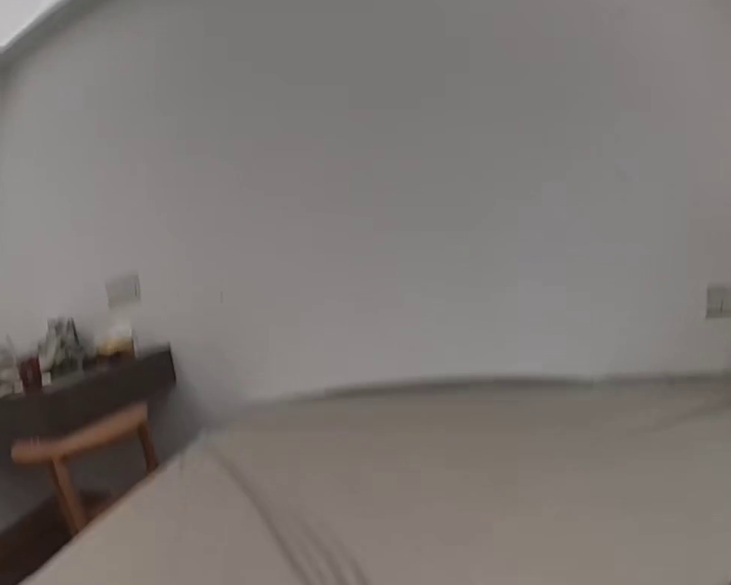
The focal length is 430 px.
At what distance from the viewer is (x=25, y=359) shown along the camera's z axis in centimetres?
101.0

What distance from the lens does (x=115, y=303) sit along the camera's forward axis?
60.61 inches

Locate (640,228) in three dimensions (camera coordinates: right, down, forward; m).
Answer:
(0.877, -0.254, 1.223)

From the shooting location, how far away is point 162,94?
57.21 inches

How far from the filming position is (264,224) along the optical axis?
1418 millimetres

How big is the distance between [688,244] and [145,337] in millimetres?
1975

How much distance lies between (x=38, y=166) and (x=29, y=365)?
1.111m

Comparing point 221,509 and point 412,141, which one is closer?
point 221,509

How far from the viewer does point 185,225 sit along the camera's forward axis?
1466 mm

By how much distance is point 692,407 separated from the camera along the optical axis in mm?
906

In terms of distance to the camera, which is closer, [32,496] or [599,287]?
[599,287]

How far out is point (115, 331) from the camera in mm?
1372

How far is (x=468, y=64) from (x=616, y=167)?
1.860ft

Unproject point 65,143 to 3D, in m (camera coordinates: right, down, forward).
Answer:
(-1.267, -0.727, 1.539)

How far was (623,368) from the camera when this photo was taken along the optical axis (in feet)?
4.104

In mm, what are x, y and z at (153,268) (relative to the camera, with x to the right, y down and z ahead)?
(-785, -123, 1500)

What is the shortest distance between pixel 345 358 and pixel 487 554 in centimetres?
94.3

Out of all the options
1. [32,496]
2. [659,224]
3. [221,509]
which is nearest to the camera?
[221,509]

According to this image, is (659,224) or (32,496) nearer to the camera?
(659,224)

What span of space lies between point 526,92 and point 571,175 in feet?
0.986

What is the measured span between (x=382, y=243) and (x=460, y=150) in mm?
385

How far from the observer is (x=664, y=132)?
3.889ft

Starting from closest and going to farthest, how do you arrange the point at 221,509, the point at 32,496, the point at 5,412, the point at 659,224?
1. the point at 221,509
2. the point at 5,412
3. the point at 659,224
4. the point at 32,496
